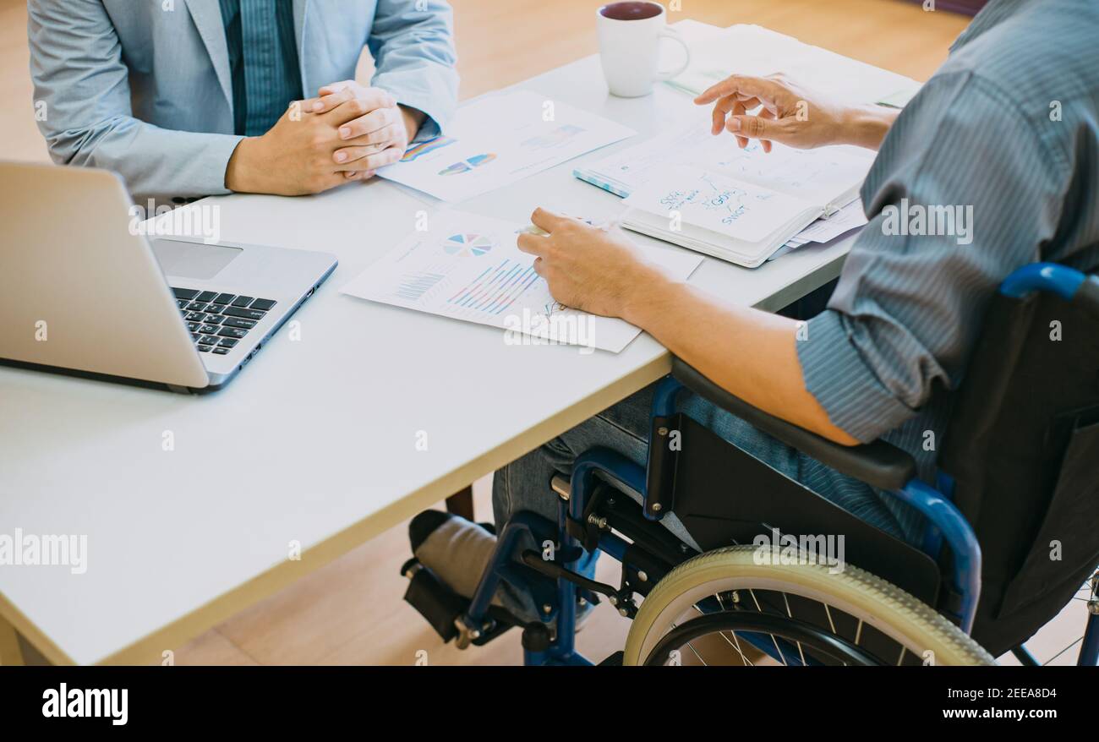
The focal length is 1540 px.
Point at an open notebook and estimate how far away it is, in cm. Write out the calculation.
Pixel: (728, 190)
Endpoints: (574, 172), (857, 193)
Size in pixels = √((857 − 574)² + (193 − 172)²) = 284 px
Real size ≈ 31.7 cm
Distance = focal length × real size ÷ size in pixels = 1540 × 31.7 ÷ 284 = 171.9 cm
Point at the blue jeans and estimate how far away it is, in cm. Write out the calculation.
Pixel: (634, 444)
Endpoints: (495, 474), (872, 487)
Size in pixels = √((872 − 495)² + (487 − 474)²) = 377 px
Real size ≈ 40.5 cm
Distance = focal length × real size ÷ size in pixels = 1540 × 40.5 ÷ 377 = 165.4 cm
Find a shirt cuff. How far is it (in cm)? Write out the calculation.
Pixel: (846, 380)
Endpoints: (808, 322), (883, 434)
Size in pixels = √((883 − 808)² + (434 − 322)²) = 135 px
Real size ≈ 12.2 cm
Distance = focal length × real size ÷ size in pixels = 1540 × 12.2 ÷ 135 = 139.2 cm
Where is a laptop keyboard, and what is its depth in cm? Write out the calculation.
Pixel: (219, 318)
Endpoints: (179, 313), (263, 318)
Size in pixels = √((263 − 179)² + (318 − 313)²) = 84 px
Real size ≈ 8.3 cm
Distance = focal length × real size ÷ size in pixels = 1540 × 8.3 ÷ 84 = 152.2 cm
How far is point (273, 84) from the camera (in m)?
2.004
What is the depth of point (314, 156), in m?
1.737
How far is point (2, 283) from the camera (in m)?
1.408
